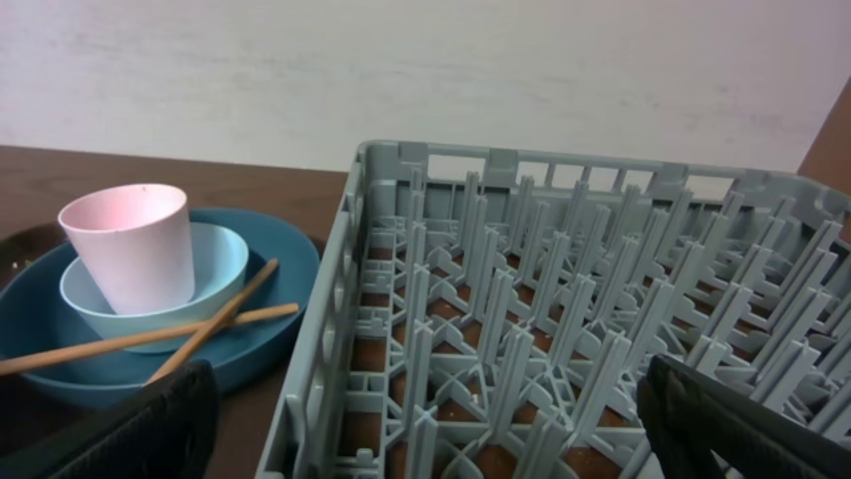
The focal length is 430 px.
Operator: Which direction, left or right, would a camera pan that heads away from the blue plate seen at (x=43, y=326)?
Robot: right
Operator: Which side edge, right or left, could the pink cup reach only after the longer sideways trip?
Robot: right
